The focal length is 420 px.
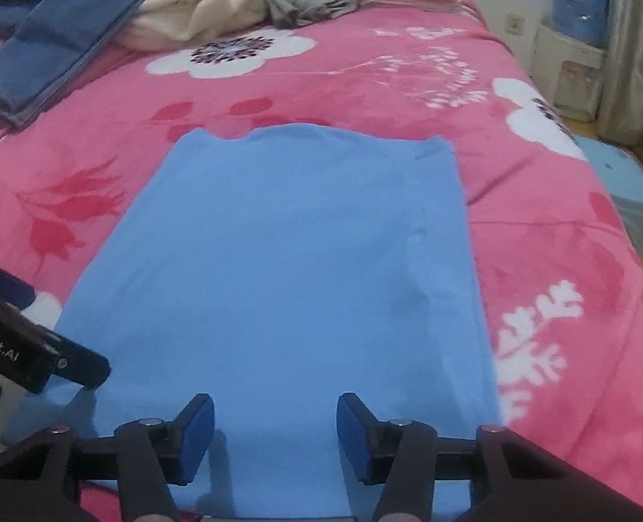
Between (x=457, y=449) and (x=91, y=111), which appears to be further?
(x=91, y=111)

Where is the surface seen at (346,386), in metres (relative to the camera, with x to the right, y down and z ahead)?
(0.012, 0.056, 0.182)

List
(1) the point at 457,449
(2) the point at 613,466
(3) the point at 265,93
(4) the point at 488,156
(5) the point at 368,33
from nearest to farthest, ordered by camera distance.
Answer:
(1) the point at 457,449 < (2) the point at 613,466 < (4) the point at 488,156 < (3) the point at 265,93 < (5) the point at 368,33

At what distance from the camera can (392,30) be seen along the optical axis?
1.918 feet

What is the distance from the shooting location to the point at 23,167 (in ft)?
1.226

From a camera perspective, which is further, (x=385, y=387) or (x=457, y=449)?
(x=385, y=387)

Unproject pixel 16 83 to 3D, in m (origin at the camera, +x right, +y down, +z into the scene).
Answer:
(-0.422, -0.269, 0.443)

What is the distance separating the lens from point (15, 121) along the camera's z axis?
0.443 metres

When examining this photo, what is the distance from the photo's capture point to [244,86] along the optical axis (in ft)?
1.492

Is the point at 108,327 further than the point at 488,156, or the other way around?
the point at 488,156

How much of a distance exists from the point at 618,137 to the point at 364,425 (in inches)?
67.82

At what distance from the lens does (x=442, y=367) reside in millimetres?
183

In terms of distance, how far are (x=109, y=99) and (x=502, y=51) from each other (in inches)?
22.93

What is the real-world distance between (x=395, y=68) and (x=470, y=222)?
289mm

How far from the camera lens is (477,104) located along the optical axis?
39.7 centimetres

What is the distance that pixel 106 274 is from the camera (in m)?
0.235

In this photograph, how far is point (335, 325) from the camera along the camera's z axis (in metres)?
0.206

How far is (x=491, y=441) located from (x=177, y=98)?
48.1 cm

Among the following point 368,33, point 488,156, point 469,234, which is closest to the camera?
point 469,234

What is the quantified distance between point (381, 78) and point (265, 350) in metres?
0.366

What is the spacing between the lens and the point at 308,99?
41.3 cm

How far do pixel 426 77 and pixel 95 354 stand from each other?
44.4 centimetres

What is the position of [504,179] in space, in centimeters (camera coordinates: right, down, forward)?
(14.4, -6.5, 30.2)
